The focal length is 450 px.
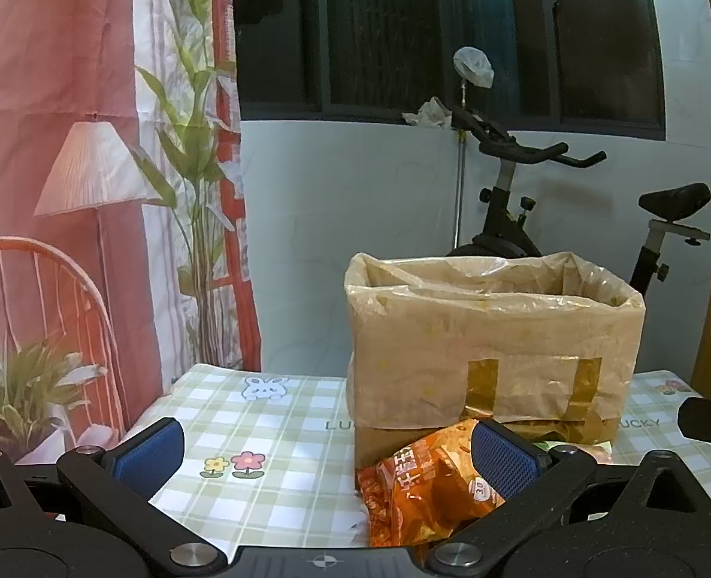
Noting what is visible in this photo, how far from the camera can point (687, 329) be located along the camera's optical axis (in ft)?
3.984

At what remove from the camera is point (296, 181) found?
139.7 cm

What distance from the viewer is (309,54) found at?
151.7cm

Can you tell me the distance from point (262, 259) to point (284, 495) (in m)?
0.995

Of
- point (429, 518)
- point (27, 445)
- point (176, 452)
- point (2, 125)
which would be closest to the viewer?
point (176, 452)

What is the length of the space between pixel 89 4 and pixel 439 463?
68.3cm

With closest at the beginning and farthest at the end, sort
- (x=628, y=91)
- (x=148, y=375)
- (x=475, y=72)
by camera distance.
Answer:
(x=148, y=375) → (x=628, y=91) → (x=475, y=72)

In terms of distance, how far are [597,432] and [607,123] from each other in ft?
4.793

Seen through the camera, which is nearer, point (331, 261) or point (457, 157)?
point (331, 261)

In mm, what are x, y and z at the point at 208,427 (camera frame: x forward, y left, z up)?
(568, 199, -188)

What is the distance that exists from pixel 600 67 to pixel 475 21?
731 millimetres

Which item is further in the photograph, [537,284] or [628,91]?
[628,91]

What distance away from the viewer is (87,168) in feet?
1.630

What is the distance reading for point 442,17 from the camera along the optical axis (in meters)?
1.816

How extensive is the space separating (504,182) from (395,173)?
1.381 feet

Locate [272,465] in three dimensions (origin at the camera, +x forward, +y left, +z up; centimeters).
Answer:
(49.6, 9.7, -20.8)

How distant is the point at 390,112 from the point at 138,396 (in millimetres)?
1485

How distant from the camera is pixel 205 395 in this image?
655 millimetres

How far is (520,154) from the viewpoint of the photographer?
4.144 feet

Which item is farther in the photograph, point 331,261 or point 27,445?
point 331,261

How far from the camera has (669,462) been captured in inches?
3.01

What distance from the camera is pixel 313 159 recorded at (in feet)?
4.693

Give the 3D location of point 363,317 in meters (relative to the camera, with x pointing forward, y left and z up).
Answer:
(0.390, -0.007, -0.025)
